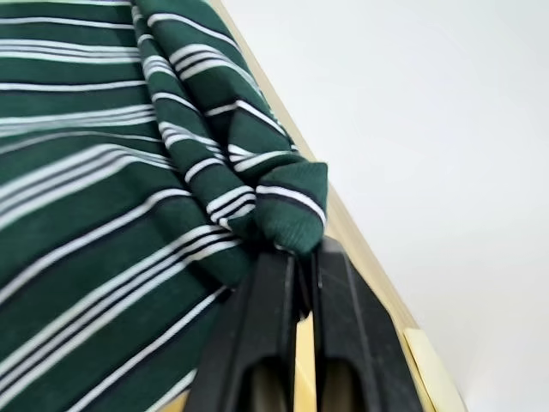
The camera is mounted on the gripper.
How far is pixel 332,290 from pixel 323,75? (in inches) Spell it out.

twenty-five inches

distance from camera to pixel 323,75? (in inches) Spell it out.

twenty-three inches

Distance of pixel 332,290 from camera < 5 inches? Return a boolean.

true

How far back from the lens is pixel 518,330? (in inches) Spell it out.

twenty-one inches

Estimate how far pixel 518,330 lies from pixel 471,344 in the physical scene. (in inches) Spell it out.

four inches

